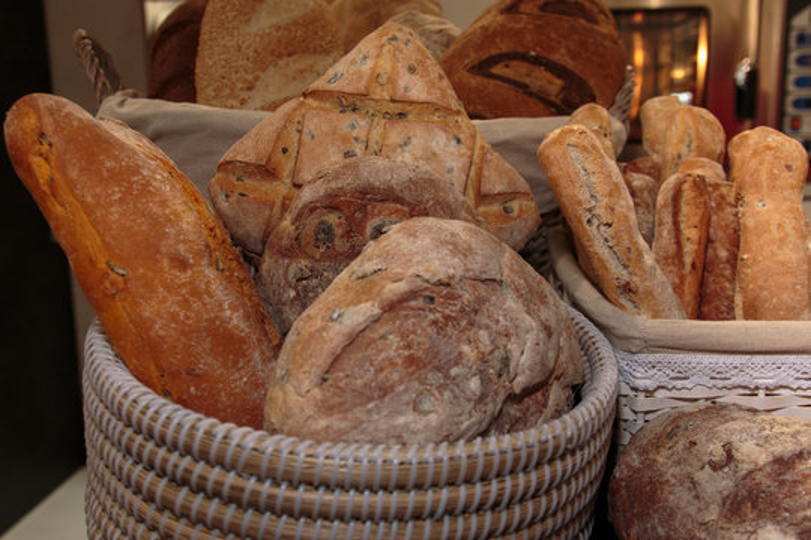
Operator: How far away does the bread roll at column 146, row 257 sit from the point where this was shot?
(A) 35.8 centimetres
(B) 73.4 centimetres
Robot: B
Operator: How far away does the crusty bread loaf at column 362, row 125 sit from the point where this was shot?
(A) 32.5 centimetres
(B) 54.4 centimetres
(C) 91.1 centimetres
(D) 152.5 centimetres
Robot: C
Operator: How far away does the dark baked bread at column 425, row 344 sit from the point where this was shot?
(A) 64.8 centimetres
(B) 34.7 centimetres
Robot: A
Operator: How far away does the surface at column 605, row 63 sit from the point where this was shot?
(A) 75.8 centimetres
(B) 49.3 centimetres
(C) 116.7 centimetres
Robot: C
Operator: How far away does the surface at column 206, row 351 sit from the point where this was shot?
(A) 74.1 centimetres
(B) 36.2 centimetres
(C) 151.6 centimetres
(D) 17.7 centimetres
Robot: A
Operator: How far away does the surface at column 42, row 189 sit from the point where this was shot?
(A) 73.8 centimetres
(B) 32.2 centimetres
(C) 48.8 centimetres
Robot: A
